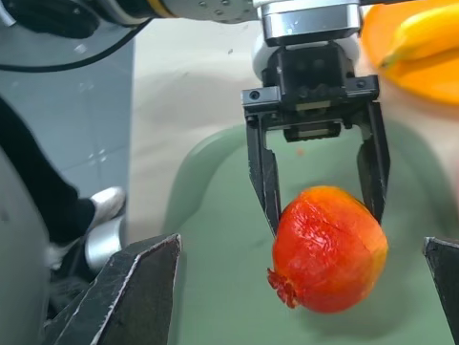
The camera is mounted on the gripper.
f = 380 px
How much is the width of the fruit located at (330, 247), in m? roughly 0.06 meters
How far does the fruit located at (330, 247) lie from the point of view of this shot, in m? roughly 0.18 meters
